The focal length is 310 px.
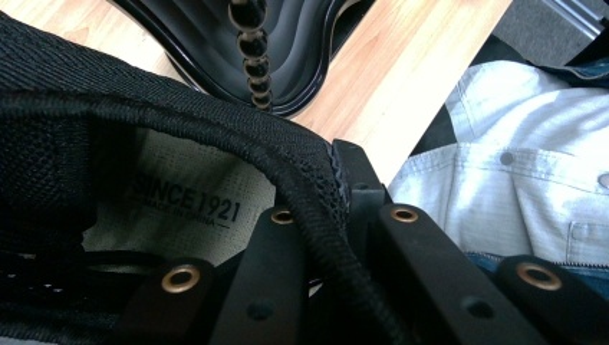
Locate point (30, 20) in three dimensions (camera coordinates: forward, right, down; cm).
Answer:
(36.9, -32.5, -18.1)

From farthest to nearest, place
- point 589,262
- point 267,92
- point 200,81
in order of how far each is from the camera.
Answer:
point 589,262, point 200,81, point 267,92

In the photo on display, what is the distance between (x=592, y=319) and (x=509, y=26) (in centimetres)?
133.6

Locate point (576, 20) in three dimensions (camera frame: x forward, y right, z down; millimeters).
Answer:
(1093, 958, -535)

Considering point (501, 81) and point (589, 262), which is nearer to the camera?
point (589, 262)

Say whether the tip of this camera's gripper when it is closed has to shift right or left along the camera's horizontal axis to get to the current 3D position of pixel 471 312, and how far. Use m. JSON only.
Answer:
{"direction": "right", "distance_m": 0.024}

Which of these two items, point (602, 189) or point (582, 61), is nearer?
point (602, 189)

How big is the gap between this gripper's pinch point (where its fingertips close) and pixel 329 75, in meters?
0.315

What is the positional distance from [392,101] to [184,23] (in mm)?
263

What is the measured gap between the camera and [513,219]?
1.187ft

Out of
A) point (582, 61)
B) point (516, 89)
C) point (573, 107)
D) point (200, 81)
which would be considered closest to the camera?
point (200, 81)

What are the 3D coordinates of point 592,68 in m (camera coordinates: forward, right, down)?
(0.451, 0.419, -0.152)

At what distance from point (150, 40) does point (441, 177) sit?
1.403ft

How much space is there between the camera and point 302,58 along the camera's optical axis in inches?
11.36

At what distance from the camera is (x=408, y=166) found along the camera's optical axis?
46.6 cm

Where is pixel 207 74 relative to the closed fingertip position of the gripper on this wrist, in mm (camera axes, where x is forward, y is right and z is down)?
(150, -85, -77)

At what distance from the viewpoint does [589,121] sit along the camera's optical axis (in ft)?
1.216

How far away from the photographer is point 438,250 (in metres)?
0.066

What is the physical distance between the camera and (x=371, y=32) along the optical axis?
405 millimetres

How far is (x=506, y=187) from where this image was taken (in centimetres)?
37.4

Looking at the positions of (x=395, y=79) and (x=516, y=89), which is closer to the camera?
(x=395, y=79)

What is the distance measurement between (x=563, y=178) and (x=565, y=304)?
370 millimetres

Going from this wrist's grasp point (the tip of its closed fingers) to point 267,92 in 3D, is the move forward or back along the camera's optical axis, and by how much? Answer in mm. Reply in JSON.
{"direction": "forward", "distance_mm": 116}

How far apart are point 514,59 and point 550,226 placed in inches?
11.65

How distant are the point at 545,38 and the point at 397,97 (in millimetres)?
1066

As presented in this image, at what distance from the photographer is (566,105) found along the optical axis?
40.7 centimetres

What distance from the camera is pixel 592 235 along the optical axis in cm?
32.5
